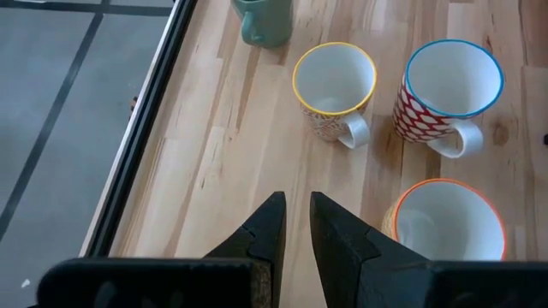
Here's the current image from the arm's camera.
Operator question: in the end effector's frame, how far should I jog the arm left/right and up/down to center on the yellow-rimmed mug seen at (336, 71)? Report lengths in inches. To line the gripper up with the yellow-rimmed mug seen at (336, 71) in its own frame, it should move 2.3 in to the right and 1.5 in up.
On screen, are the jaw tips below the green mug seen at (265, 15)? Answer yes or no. Yes.
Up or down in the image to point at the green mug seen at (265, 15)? Per the wrist feed, pointing the jaws at the green mug seen at (265, 15) needs a move up.
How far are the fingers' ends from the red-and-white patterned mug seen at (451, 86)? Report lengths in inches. Measured at the fingertips, my distance to the red-and-white patterned mug seen at (451, 86) is 11.0 in.
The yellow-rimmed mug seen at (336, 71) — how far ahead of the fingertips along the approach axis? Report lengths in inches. The forward offset of the yellow-rimmed mug seen at (336, 71) from the gripper's fingertips along the gripper's axis is 9.6 in.
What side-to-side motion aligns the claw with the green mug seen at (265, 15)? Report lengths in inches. With respect to the gripper tips, the lateral displacement of the green mug seen at (265, 15) is 1.0 in to the left.
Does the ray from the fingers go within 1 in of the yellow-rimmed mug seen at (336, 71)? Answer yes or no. No
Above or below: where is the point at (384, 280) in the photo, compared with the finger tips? In the photo, the point at (384, 280) is below the finger tips.
